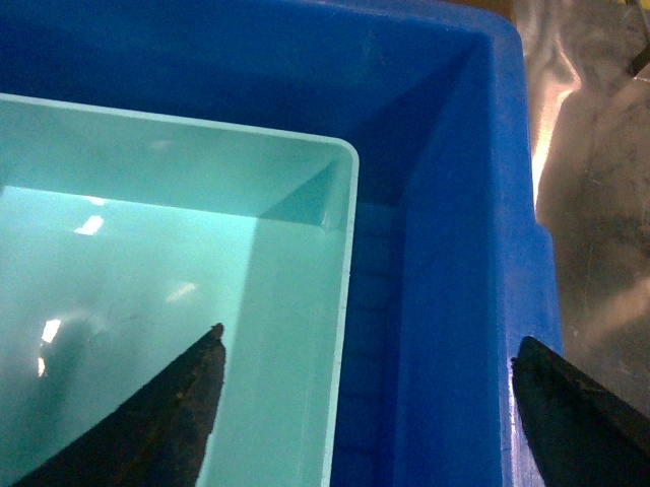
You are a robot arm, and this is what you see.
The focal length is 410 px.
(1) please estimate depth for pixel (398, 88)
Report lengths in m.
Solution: It's roughly 0.232m from the lens.
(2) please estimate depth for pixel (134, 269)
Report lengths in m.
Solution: It's roughly 0.301m from the lens.
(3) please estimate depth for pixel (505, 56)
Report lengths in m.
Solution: It's roughly 0.192m from the lens.
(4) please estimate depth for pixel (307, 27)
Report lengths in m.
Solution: It's roughly 0.203m from the lens.
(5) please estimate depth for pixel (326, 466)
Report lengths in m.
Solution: It's roughly 0.165m from the lens.
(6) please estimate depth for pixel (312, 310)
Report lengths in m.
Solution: It's roughly 0.291m from the lens.
